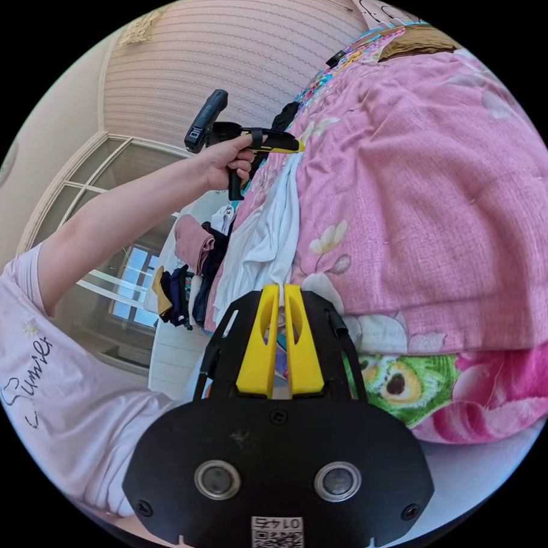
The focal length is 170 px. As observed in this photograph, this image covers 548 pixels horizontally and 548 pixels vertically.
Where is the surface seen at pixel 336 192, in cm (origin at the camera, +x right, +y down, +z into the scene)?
(5.9, -7.9, 14.5)

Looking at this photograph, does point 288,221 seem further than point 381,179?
Yes

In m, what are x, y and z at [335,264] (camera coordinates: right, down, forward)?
(0.044, -0.007, 0.115)

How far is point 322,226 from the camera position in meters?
0.142

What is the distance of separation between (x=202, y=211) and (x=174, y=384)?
1.637 m

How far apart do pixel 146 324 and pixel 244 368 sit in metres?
3.709

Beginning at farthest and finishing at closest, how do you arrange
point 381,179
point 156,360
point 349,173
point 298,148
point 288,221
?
point 156,360
point 298,148
point 288,221
point 349,173
point 381,179

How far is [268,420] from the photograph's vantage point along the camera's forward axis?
4.0cm

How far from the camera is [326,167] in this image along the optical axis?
0.175 m

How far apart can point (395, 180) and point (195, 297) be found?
992 mm

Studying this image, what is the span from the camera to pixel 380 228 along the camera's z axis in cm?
8.9

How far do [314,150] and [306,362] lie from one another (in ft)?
0.856

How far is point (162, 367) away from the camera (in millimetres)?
1125

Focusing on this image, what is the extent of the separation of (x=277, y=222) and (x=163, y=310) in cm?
89.9

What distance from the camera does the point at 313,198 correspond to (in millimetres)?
171

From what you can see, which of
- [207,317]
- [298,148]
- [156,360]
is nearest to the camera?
[298,148]

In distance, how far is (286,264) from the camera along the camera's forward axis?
0.547 ft

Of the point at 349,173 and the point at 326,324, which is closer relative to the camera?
the point at 326,324

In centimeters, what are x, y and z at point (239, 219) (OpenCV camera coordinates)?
(-16.3, -25.4, 75.1)

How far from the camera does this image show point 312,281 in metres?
0.132

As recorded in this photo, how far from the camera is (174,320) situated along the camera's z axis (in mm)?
832

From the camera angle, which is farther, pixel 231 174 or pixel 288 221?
pixel 231 174

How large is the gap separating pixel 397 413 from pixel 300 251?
0.148m
